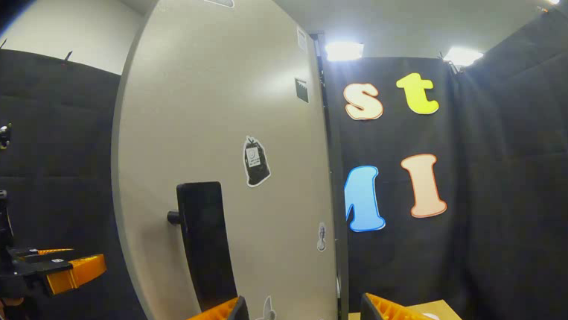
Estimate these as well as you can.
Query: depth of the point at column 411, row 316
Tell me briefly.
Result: I'd say 8 centimeters.
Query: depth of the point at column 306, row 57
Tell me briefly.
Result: I'd say 39 centimeters.
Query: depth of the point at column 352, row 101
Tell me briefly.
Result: I'd say 110 centimeters.
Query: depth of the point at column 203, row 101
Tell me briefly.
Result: I'd say 18 centimeters.
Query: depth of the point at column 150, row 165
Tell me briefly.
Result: I'd say 13 centimeters.
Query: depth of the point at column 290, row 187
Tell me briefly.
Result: I'd say 28 centimeters.
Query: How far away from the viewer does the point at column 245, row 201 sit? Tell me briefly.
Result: The camera is 20 centimeters from the point at column 245, row 201.
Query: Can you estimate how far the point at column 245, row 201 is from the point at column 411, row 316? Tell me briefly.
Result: approx 16 centimeters
